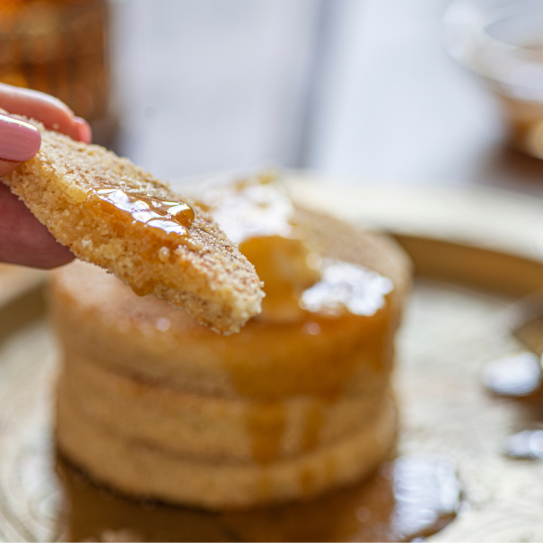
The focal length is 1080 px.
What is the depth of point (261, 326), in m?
0.286
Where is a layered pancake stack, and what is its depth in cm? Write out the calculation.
Location: (242, 379)
Edges: (57, 436), (402, 303)
Size in the image = sqrt((402 - 57)^2 + (436 - 303)^2) = 370 px
Actual size: about 10.1 cm
Distance from the camera = focal length * actual size / size in the image = 1080 * 10.1 / 370 = 29.5 cm
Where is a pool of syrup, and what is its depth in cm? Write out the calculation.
Location: (147, 210)
Edges: (96, 194), (191, 222)
Size in the image = sqrt((191 - 96)^2 + (222 - 194)^2) = 99 px
Actual size: about 2.1 cm
Distance from the camera = focal length * actual size / size in the image = 1080 * 2.1 / 99 = 22.9 cm
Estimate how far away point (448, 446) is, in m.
0.325
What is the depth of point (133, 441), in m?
0.298
